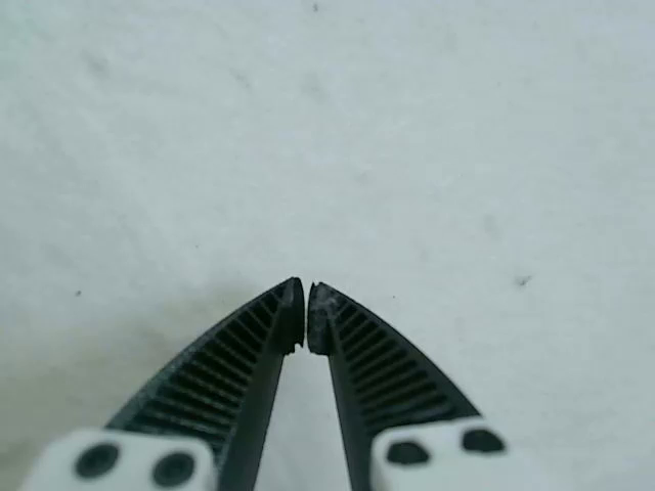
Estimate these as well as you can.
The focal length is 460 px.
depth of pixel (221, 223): 5.9 in.
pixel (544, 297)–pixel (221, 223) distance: 5.0 in.
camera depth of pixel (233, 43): 6.1 in.
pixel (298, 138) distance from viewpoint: 6.3 in.
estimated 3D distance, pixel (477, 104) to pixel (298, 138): 2.8 in.
